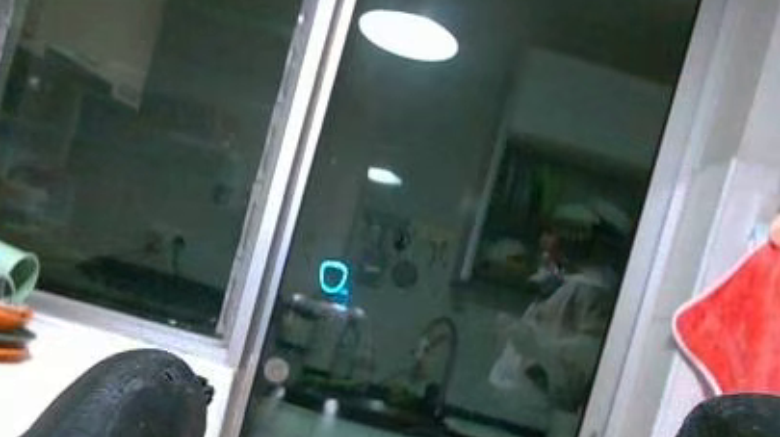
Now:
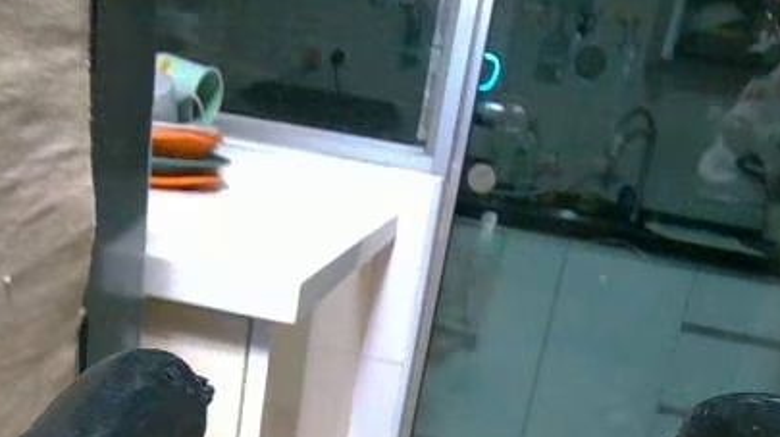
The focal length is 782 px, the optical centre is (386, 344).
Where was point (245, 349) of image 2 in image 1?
out of view
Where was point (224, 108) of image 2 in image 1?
[41, 288]
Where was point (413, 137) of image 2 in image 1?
[213, 331]
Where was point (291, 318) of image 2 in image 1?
out of view
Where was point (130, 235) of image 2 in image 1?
out of view
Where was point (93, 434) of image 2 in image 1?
on the gripper
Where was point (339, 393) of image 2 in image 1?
out of view
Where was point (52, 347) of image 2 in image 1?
out of view
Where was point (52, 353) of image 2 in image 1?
out of view
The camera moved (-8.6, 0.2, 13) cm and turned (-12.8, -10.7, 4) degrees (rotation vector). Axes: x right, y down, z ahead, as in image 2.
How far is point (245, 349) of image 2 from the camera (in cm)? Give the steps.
Same point in image 1: out of view, so can't triangulate
Depth by eye ≈ 64.0 cm
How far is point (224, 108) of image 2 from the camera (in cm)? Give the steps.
Same point in image 1: (41, 288)
Lens distortion: small
With the camera's turn undone = (41, 288) rotated by (12.8, 10.7, -4) degrees = (186, 135)
Shift in x = 186 - 224 = -38 px
Pixels from centre = 186 - 386 = -200 px
Depth = (focal length * move right - pixels from centre * move ahead) / shift = (782 * (-8.6) - (-200) * 13) / (-38) = (-6725.2 - (-2600)) / (-38) = -4125.2 / (-38) = 108.6 cm
